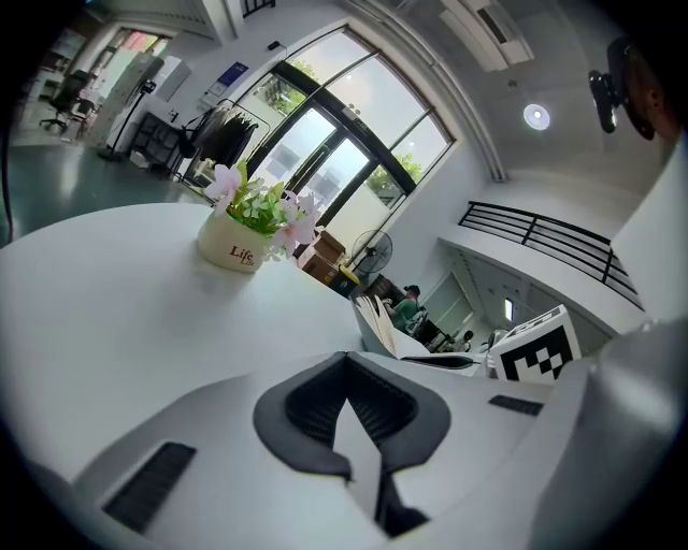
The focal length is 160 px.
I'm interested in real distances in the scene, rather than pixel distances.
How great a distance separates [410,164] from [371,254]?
2.035 meters

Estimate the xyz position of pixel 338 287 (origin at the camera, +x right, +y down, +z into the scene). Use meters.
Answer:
(-0.086, 0.199, 2.438)

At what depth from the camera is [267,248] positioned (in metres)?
0.265

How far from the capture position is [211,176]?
6.697 feet

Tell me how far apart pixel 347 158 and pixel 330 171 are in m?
0.389

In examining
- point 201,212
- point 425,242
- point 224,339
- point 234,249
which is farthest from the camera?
point 425,242

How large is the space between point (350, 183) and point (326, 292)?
2718mm

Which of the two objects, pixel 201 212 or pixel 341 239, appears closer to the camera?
pixel 201 212

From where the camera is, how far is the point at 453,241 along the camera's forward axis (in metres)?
2.887

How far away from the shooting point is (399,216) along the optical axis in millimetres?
2828

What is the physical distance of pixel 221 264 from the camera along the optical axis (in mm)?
219

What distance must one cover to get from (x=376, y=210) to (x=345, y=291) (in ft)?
5.585

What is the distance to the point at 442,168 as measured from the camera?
8.619ft

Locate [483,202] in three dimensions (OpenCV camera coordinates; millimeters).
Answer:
(3171, -1637, 2849)

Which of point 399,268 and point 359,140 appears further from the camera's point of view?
point 399,268

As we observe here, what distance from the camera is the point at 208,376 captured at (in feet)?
0.335

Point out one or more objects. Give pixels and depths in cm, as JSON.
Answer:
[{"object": "flower pot", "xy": [237, 250], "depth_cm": 22.1}]

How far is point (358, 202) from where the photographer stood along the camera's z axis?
9.271 feet
